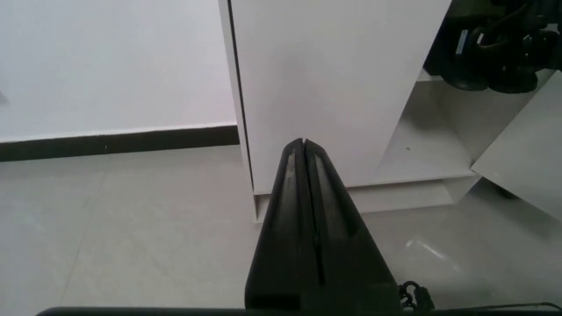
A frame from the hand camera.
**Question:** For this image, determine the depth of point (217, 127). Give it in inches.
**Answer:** Roughly 31.2 in from the viewpoint.

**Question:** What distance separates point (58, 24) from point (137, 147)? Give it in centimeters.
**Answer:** Close to 34.1 cm.

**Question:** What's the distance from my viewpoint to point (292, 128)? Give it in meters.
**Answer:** The depth is 0.454 m.

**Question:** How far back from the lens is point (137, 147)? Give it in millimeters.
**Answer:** Close to 808 mm.

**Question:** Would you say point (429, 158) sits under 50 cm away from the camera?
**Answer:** No

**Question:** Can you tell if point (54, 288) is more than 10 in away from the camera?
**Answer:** Yes

